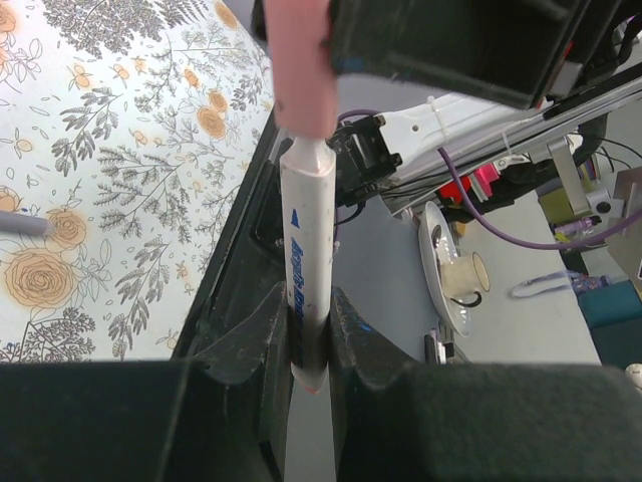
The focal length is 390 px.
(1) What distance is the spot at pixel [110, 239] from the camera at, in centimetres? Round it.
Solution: 30
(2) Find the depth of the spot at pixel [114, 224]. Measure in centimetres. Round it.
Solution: 31
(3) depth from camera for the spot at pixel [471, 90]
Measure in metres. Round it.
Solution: 0.10
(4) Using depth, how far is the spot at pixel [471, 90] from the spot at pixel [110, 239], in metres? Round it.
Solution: 0.29
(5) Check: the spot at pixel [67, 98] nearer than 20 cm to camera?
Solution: no
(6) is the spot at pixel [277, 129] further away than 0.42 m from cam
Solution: yes
